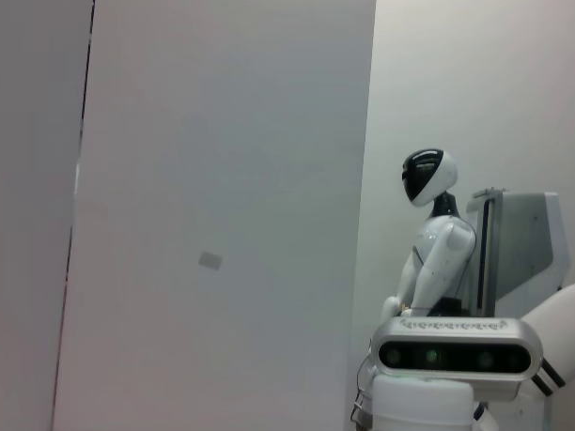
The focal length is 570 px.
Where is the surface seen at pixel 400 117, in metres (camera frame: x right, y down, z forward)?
(0.523, -0.453, 2.664)

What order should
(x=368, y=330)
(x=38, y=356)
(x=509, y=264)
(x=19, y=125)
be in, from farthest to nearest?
(x=368, y=330), (x=509, y=264), (x=38, y=356), (x=19, y=125)

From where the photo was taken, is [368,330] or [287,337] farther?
[368,330]

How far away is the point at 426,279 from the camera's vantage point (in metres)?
1.845

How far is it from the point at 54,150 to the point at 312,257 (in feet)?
1.198

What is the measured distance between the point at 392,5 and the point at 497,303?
1.534 meters

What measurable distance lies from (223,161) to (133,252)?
0.177m

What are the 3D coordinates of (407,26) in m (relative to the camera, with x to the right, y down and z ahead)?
(0.561, -0.887, 2.716)

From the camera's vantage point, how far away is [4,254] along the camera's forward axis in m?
0.643

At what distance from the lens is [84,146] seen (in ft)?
2.623

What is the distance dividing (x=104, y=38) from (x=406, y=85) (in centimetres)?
207.1

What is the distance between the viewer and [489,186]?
263.1 centimetres

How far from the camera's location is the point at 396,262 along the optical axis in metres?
2.601

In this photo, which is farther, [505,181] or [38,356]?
[505,181]

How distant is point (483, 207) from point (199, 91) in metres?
1.414

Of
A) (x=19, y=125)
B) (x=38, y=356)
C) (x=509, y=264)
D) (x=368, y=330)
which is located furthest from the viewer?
(x=368, y=330)

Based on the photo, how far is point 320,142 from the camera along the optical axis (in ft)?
2.619

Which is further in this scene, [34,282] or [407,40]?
[407,40]

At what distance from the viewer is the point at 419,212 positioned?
2619mm

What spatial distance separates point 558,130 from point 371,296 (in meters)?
1.139

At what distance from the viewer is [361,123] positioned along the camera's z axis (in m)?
0.798

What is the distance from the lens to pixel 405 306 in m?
2.025

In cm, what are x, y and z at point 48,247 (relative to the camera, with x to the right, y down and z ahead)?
(-30.8, 4.1, 74.0)
